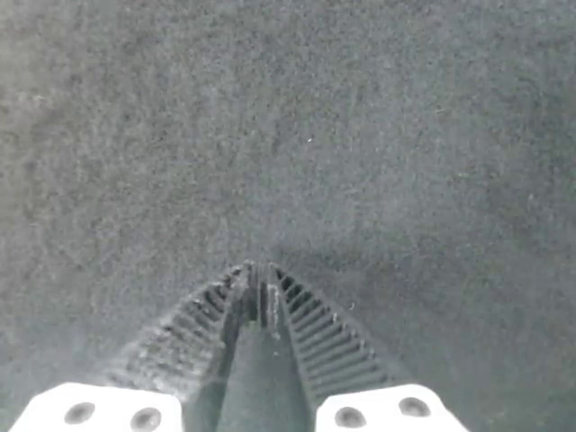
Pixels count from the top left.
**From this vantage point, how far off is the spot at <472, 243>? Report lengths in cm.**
13.1

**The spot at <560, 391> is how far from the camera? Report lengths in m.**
0.127

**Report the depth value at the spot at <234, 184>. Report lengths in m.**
0.136

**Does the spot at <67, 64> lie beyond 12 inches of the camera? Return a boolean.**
False

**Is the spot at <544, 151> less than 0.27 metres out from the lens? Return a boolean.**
True

